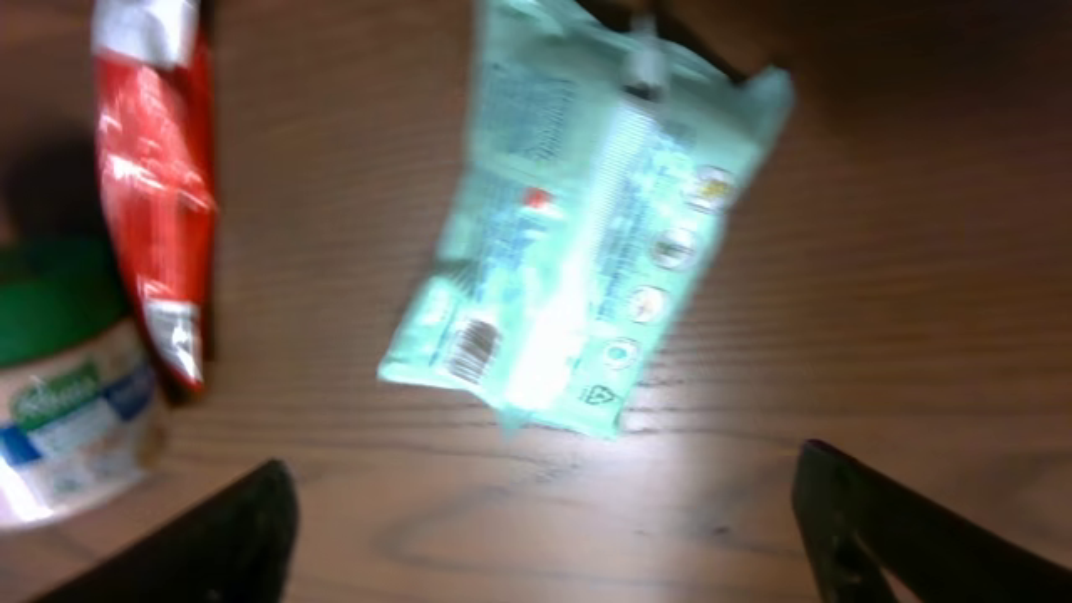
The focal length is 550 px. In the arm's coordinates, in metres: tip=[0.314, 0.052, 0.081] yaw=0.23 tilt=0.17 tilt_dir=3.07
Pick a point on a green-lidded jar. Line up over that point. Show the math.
Green-lidded jar: pixel (79, 399)
Spot straight below the gripper: (570, 329)
Offset right in the picture ≈ -0.157 m
Offset up in the picture ≈ -0.029 m
Picture right, in the arm's axes = (cos(yaw), sin(yaw)) = (cos(0.23), sin(0.23)) = (0.974, 0.228)
Picture up, in the arm's axes = (-sin(yaw), cos(yaw)) = (-0.228, 0.974)
Move = offset right × picture right + offset up × picture up = -0.157 × (0.974, 0.228) + (-0.029) × (-0.228, 0.974) = (-0.146, -0.064) m
Goal = tip + move = (0.314, 0.052) + (-0.146, -0.064) = (0.168, -0.012) m
Length of the move = √((-0.146)² + (-0.064)²) = 0.159 m
Lined up already (within 0.02 m)? 0.159 ≥ 0.02, so no
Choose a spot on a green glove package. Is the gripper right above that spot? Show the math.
Green glove package: pixel (620, 136)
Spot straight below the gripper: (570, 329)
Offset right in the picture ≈ 0.011 m
Offset up in the picture ≈ 0.056 m
Picture right, in the arm's axes = (cos(yaw), sin(yaw)) = (cos(0.23), sin(0.23)) = (0.974, 0.228)
Picture up, in the arm's axes = (-sin(yaw), cos(yaw)) = (-0.228, 0.974)
Move = offset right × picture right + offset up × picture up = 0.011 × (0.974, 0.228) + 0.056 × (-0.228, 0.974) = (-0.002, 0.057) m
Goal = tip + move = (0.314, 0.052) + (-0.002, 0.057) = (0.312, 0.109) m
Length of the move = √((-0.002)² + 0.057²) = 0.057 m
Lined up (within 0.02 m)? 0.057 ≥ 0.02, so no
